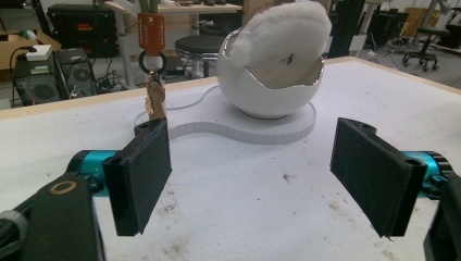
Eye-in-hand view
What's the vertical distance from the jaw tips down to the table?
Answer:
roughly 10.4 centimeters
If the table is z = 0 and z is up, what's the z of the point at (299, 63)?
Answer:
roughly 8.4 centimeters
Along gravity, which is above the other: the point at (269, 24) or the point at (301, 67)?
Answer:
the point at (269, 24)
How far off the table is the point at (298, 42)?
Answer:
roughly 11.4 centimeters
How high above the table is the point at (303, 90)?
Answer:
roughly 6.6 centimeters
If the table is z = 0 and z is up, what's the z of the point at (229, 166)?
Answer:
roughly 0.0 centimeters
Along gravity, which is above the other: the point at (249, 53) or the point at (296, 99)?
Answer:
the point at (249, 53)
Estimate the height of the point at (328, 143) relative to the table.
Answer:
roughly 0.0 centimeters
